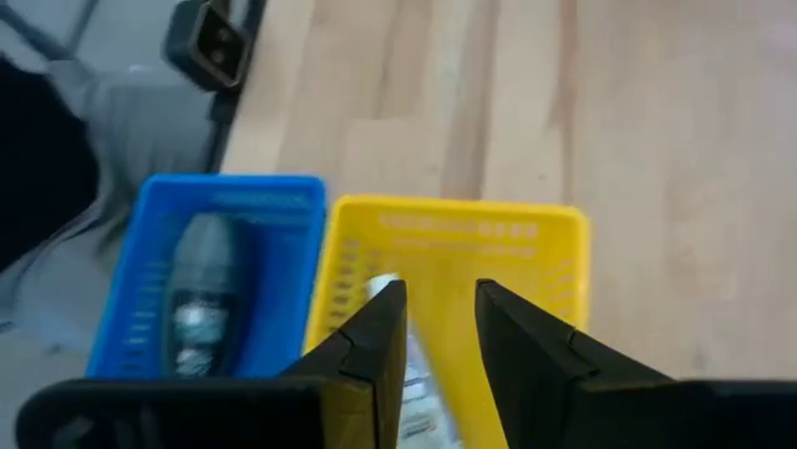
[INFO] the yellow basket at (446,242) lateral position vs fingertips: right 1.2 centimeters
[INFO] the yellow basket at (446,242) distance along gripper axis: 9.4 centimeters
